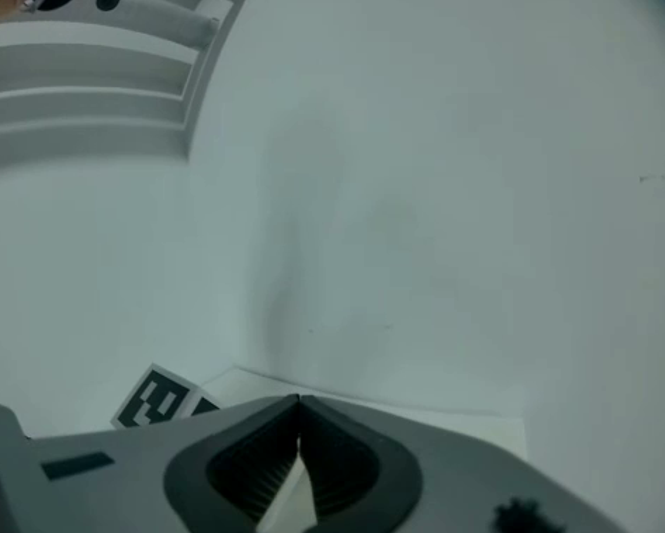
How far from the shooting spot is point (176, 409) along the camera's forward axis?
0.102m

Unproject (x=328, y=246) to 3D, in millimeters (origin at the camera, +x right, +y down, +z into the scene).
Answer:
(-8, -37, 399)

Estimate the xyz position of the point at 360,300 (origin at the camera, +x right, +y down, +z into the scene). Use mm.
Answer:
(51, 60, 380)

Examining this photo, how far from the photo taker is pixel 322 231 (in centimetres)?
40.0

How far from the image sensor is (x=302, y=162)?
400 millimetres

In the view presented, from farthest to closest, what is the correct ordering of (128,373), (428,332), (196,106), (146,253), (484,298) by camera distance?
(196,106)
(146,253)
(128,373)
(428,332)
(484,298)

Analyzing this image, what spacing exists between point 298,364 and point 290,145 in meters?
0.506

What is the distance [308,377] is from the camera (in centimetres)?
47.8

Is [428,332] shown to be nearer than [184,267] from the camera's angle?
Yes

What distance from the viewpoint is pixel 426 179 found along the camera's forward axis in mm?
294

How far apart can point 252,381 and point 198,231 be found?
547 mm

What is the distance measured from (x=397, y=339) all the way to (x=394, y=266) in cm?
12.6

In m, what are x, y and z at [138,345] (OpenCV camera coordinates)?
(-0.561, 0.222, 0.438)

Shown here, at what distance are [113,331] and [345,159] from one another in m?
0.726

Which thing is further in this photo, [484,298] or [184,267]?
[184,267]

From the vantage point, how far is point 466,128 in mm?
251

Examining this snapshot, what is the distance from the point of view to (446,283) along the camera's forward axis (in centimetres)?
30.0

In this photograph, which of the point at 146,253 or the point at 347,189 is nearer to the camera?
the point at 347,189

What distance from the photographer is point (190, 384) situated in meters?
0.120

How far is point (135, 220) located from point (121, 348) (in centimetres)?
40.3

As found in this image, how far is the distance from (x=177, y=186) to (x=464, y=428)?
1043mm

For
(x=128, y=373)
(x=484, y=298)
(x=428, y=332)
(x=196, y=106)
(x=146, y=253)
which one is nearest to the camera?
(x=484, y=298)

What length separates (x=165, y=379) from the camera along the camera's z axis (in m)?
0.121
